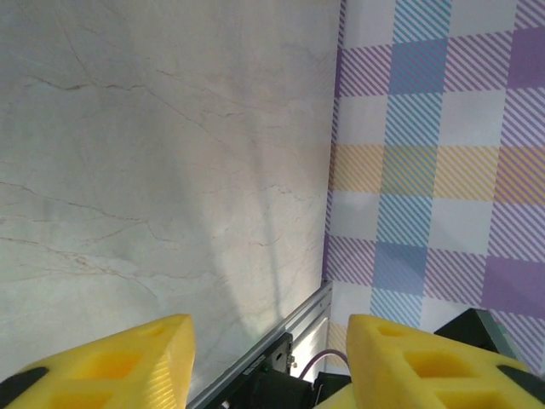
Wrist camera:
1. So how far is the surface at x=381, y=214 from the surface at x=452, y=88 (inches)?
~9.4 inches
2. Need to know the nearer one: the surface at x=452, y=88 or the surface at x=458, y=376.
the surface at x=458, y=376
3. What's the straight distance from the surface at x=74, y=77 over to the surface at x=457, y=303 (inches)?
~24.6 inches
